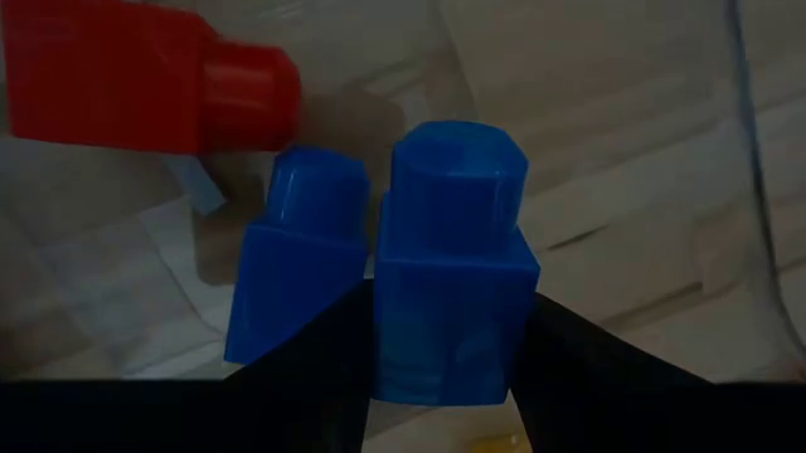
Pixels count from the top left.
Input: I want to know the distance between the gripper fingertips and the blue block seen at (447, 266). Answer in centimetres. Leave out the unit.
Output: 3.4
